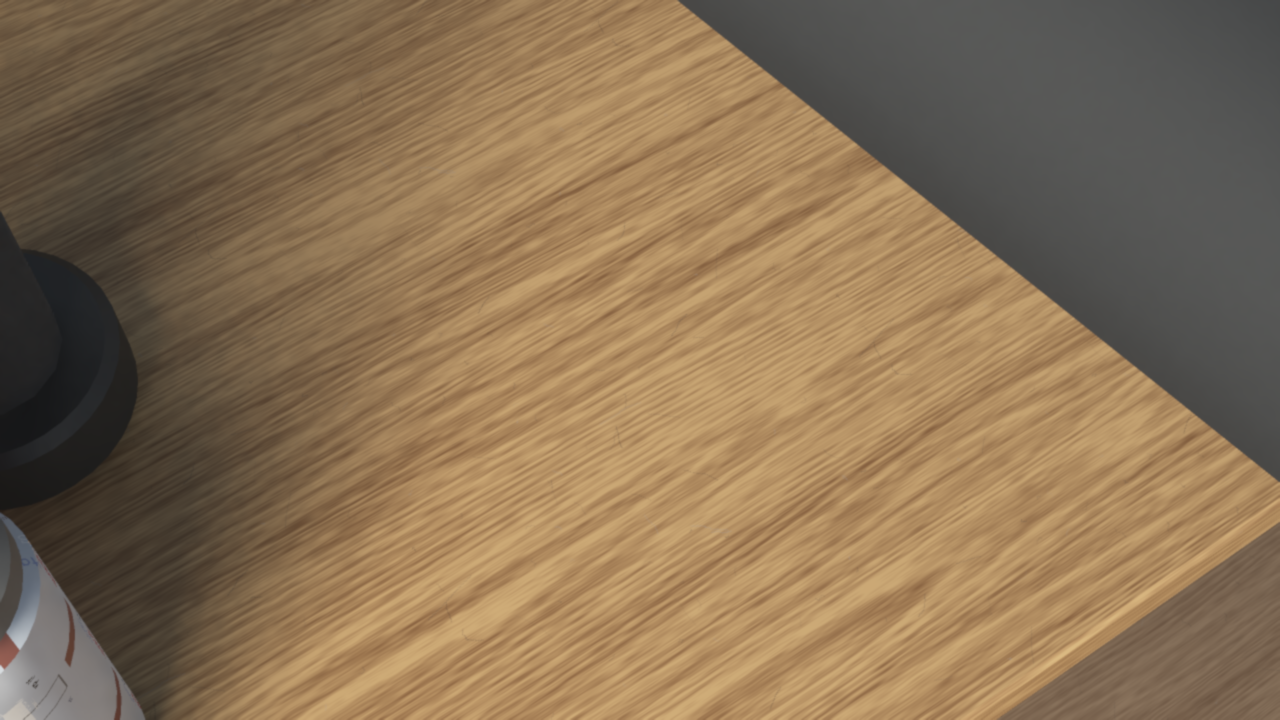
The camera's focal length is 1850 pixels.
**Question:** Of pixel (104,639) and pixel (87,708), which is a longer way from the camera?
**Answer:** pixel (104,639)

**Question:** Of pixel (101,337) and pixel (1216,195), which is a longer way from the camera?
**Answer:** pixel (101,337)

**Question:** Of pixel (873,155) and pixel (137,706), which is a longer way from the camera?
**Answer:** pixel (137,706)

**Question:** Find the distance between pixel (903,189) and the camera. Round it.
**Answer:** 69 centimetres

**Question:** I'm wondering how far pixel (873,155) is from pixel (101,337). Round it.
**Answer:** 48 centimetres

